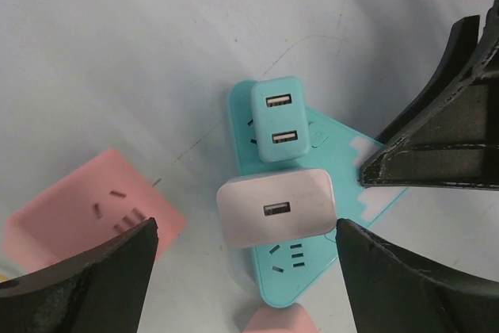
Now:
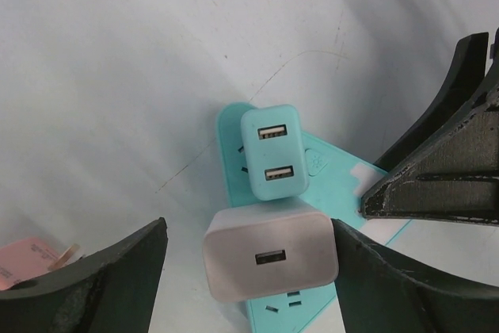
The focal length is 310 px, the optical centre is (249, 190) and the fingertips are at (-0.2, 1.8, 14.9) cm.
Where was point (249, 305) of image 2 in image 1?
[257, 263]
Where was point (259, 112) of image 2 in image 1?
[267, 83]
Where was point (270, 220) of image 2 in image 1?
[277, 175]
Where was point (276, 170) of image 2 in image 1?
[282, 134]
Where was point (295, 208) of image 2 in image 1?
[299, 169]
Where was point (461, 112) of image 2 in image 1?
[450, 86]
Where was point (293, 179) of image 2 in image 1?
[297, 142]
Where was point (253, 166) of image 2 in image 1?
[262, 130]
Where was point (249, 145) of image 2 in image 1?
[257, 112]
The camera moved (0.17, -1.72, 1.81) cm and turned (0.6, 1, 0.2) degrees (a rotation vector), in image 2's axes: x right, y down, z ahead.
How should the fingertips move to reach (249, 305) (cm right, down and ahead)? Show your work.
In image 1: (257, 263)
Lens distortion: small
Without the rotation = (257, 263) rotated by (-0.6, -1, -0.2) degrees = (252, 266)
Shift in y = 266 - 305 = -39 px
Pixels from centre = 266 - 190 = 76 px
Depth = (focal length * move down - pixels from centre * move ahead) / shift = (310 * (-1.72) - 76 * 1.81) / (-39) = (-533.2 - 137.56) / (-39) = -670.76 / (-39) = 17.2 cm
Right of the camera = (x - centre x) * depth / focal length = (249 - 249) * 17.2 / 310 = 0.0 cm
Down from the camera = (y - centre y) * depth / focal length = (305 - 190) * 17.2 / 310 = 6.4 cm
Offset = (right, down, depth) - fingertips = (0.0, 6.4, 17.2) - (-0.2, 1.8, 14.9) = (0.2, 4.6, 2.3) cm
Is that point where the fingertips would close? no
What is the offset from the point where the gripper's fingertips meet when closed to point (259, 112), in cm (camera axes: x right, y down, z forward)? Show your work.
In image 1: (267, 83)
Lens distortion: small
Without the rotation = (267, 83) rotated by (-0.6, -1, -0.2) degrees = (261, 87)
Shift in y = 87 - 112 = -25 px
Pixels from centre = 87 - 190 = -103 px
Depth = (focal length * move down - pixels from centre * move ahead) / shift = (310 * (-1.72) - (-103) * 1.81) / (-25) = (-533.2 - (-186.43)) / (-25) = -346.77 / (-25) = 13.9 cm
Right of the camera = (x - centre x) * depth / focal length = (259 - 249) * 13.9 / 310 = 0.4 cm
Down from the camera = (y - centre y) * depth / focal length = (112 - 190) * 13.9 / 310 = -3.5 cm
Offset = (right, down, depth) - fingertips = (0.4, -3.5, 13.9) - (-0.2, 1.8, 14.9) = (0.6, -5.3, -1.0) cm
Is that point where the fingertips would close? no
